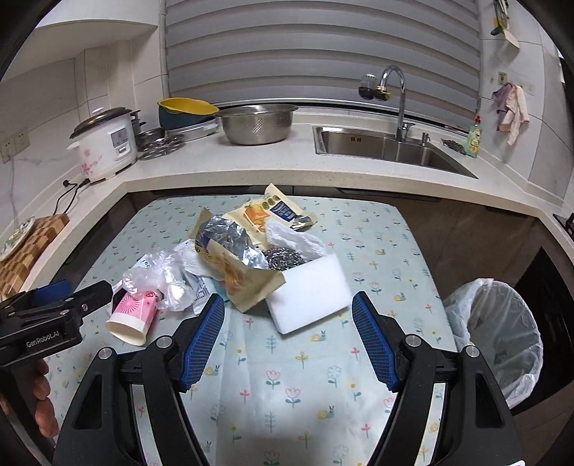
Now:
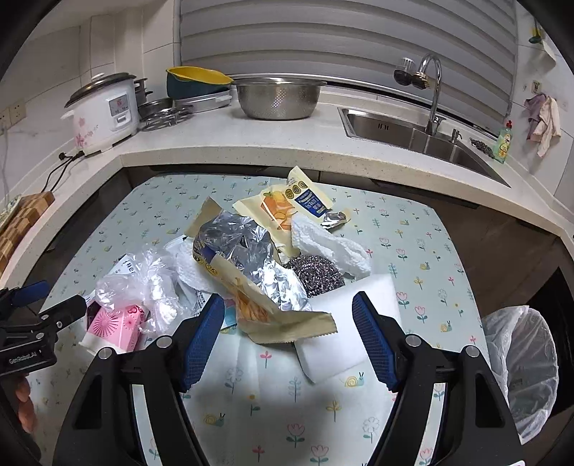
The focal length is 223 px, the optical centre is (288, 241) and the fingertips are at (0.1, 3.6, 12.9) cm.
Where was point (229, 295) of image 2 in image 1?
[220, 277]
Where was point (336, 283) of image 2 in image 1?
[299, 265]
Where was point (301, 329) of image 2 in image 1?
[266, 288]
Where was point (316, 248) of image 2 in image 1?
[283, 241]
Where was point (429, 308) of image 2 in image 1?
[383, 283]
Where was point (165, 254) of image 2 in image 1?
[174, 252]
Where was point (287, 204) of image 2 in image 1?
[263, 213]
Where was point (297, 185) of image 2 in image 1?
[271, 198]
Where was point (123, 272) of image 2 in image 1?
[142, 267]
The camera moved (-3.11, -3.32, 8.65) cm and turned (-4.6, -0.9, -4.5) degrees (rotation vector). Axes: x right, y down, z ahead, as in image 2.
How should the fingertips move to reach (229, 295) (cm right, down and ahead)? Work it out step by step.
Same point in image 1: (220, 277)
Lens distortion: small
With the camera's turn undone = (220, 277) rotated by (4.6, 0.9, 4.5) degrees = (223, 254)
Shift in y = 254 - 295 = -41 px
Pixels from centre = 254 - 241 = 13 px
Depth = (focal length · move down - pixels from centre · move ahead) / shift = (223 · (-3.32) - 13 · 8.65) / (-41) = (-740.36 - 112.45) / (-41) = -852.81 / (-41) = 20.8 cm
Right of the camera ≈ -5.8 cm
Down from the camera ≈ 5.3 cm
From the fingertips = (right, down, depth) - fingertips = (-5.8, 5.3, 20.8) - (0.1, 3.6, 12.9) = (-5.9, 1.7, 7.9) cm
Between the fingers? no
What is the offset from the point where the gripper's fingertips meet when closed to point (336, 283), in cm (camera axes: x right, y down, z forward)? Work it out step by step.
Same point in image 1: (299, 265)
Lens distortion: small
With the camera's turn undone = (299, 265) rotated by (4.6, 0.9, 4.5) degrees = (301, 248)
Shift in x = 301 - 336 = -35 px
Pixels from centre = 301 - 288 = 13 px
Depth = (focal length · move right - pixels from centre · move ahead) / shift = (223 · (-3.11) - 13 · 8.65) / (-35) = (-693.53 - 112.45) / (-35) = -805.98 / (-35) = 23.0 cm
Right of the camera ≈ 5.1 cm
Down from the camera ≈ 4.5 cm
From the fingertips = (right, down, depth) - fingertips = (5.1, 4.5, 23.0) - (0.1, 3.6, 12.9) = (5.0, 0.9, 10.1) cm
Between the fingers? no
